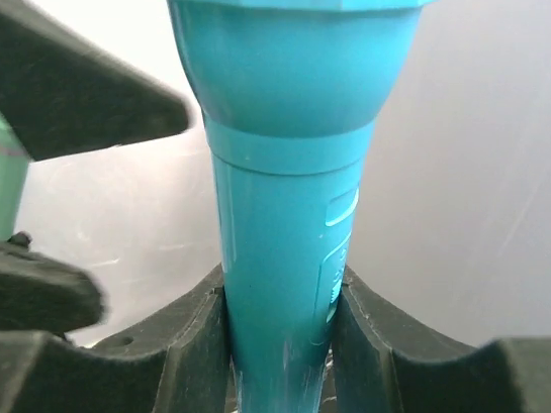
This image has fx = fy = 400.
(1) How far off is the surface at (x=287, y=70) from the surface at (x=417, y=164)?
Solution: 649 millimetres.
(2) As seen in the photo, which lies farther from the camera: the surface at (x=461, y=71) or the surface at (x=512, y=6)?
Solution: The surface at (x=461, y=71).
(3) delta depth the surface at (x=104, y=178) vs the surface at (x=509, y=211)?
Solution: 88 millimetres.
